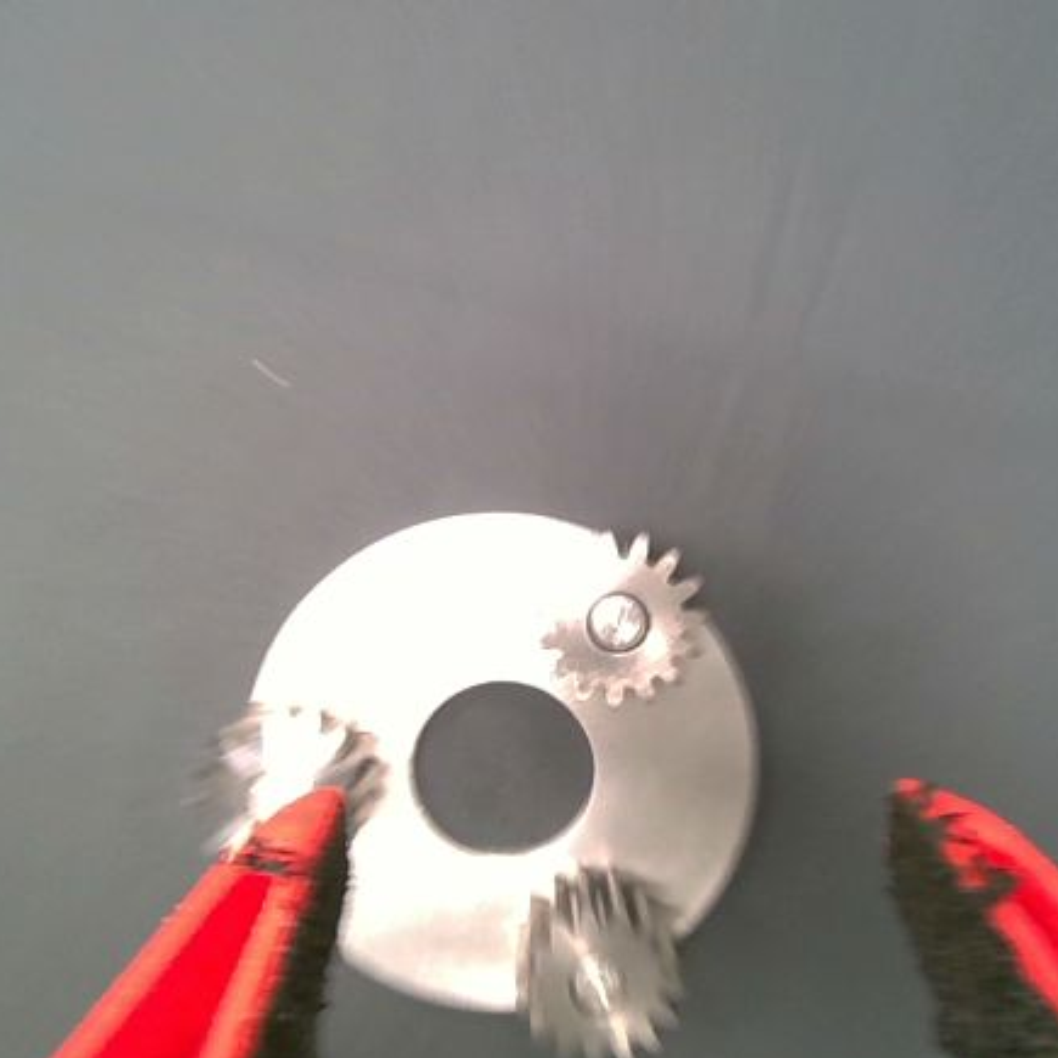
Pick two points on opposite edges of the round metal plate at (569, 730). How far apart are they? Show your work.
Physical size: about 10.0 cm
Opposite edges: (379, 798), (734, 672)
Apparent size = sqrt((734 - 379)^2 + (798 - 672)^2) = 377 px
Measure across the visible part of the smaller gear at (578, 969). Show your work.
Physical size: about 3.9 cm
Opposite edges: (521, 969), (677, 969)
Apparent size = 677 - 521 = 156 px
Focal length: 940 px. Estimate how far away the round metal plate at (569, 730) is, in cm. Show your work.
Depth = focal length * physical size / apparent size = 940 * 10.0 / 377 = 24.9 cm
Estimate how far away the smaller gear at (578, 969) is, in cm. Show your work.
Depth = focal length * physical size / apparent size = 940 * 3.9 / 156 = 23.5 cm
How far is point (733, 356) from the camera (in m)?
0.244
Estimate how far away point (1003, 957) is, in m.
0.072
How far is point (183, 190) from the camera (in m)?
0.240
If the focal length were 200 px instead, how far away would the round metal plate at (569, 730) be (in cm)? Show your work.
Depth = focal length * physical size / apparent size = 200 * 10.0 / 377 = 5.3 cm
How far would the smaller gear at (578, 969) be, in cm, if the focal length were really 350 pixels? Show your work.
Depth = focal length * physical size / apparent size = 350 * 3.9 / 156 = 8.8 cm
